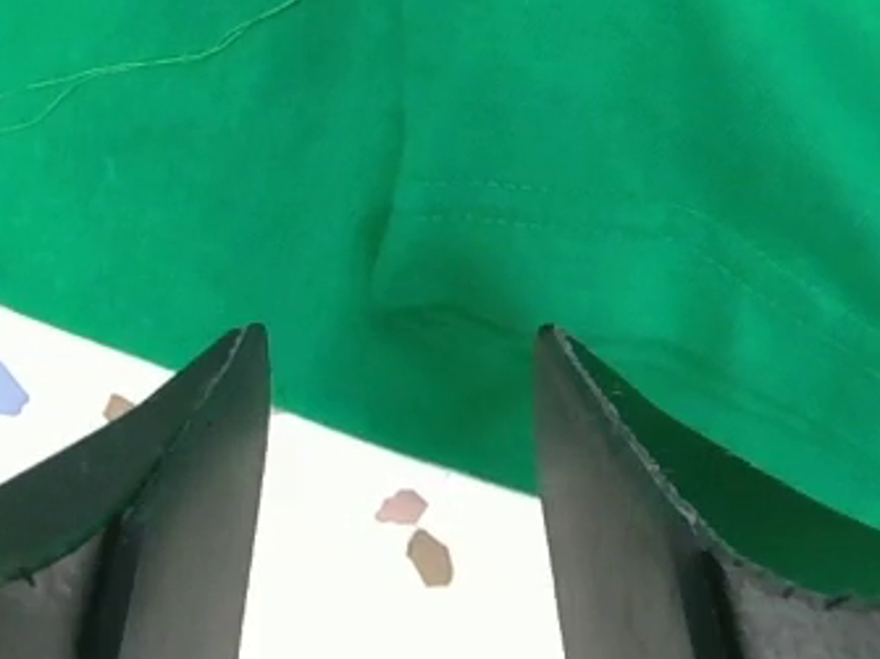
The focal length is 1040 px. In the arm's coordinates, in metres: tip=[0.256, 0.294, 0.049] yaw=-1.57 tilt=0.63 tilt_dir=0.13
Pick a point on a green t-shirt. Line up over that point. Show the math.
Green t-shirt: at (786, 66)
Spot straight below the gripper: (415, 287)
Error right in the picture: about 0.057 m
Error up in the picture: about 0.039 m
Picture right, in the arm's axes = (cos(yaw), sin(yaw)) = (cos(-1.57), sin(-1.57)) = (0.001, -1.000)
Picture up, in the arm's axes = (-sin(yaw), cos(yaw)) = (1.000, 0.001)
Move = error right * picture right + error up * picture up = 0.057 * (0.001, -1.000) + 0.039 * (1.000, 0.001) = (0.039, -0.057) m
Target = tip + move = (0.256, 0.294) + (0.039, -0.057) = (0.295, 0.237) m
Distance to move = sqrt(0.039^2 + (-0.057)^2) = 0.069 m
Lined up already (within 0.02 m)? 0.069 >= 0.02, so no
